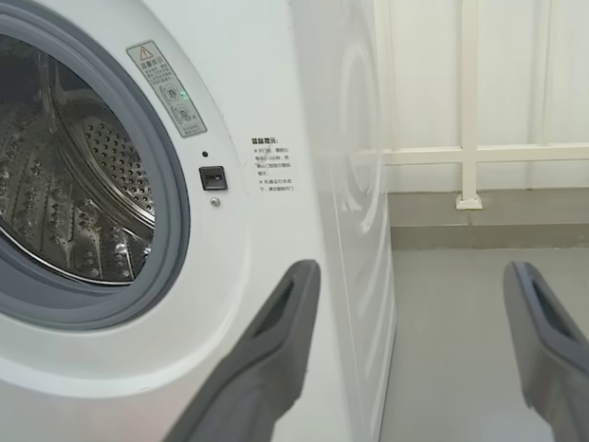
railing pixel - 465,29
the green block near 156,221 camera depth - Not in view
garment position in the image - No garment in view
